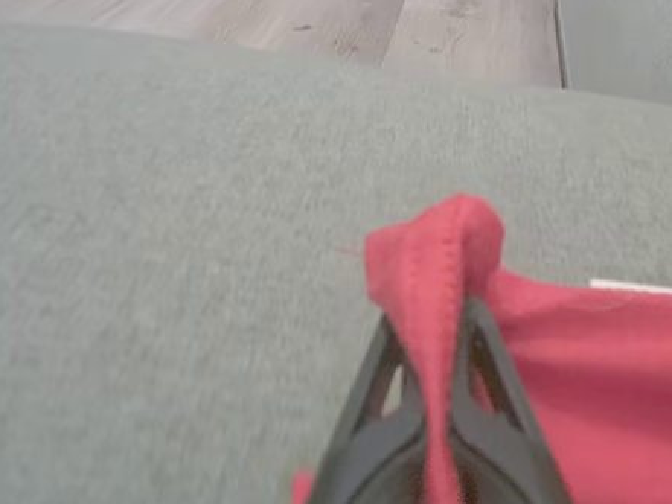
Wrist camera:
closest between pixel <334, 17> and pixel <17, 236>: pixel <17, 236>
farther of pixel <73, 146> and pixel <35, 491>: pixel <73, 146>
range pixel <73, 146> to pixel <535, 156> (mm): 147
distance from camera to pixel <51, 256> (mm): 196
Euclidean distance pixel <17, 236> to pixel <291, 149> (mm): 83
